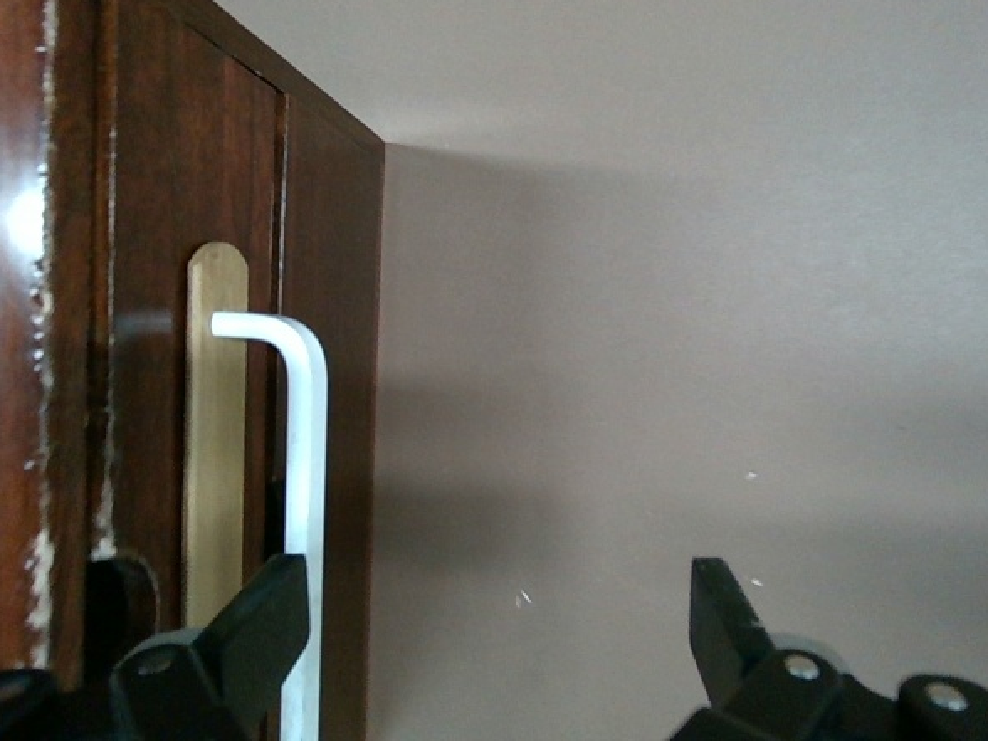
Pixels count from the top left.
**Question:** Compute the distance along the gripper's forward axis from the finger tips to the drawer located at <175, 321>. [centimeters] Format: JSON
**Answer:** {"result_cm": 2.2}

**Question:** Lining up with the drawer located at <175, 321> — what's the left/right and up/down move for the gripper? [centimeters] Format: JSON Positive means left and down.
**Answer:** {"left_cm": 9.1, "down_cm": -6.7}

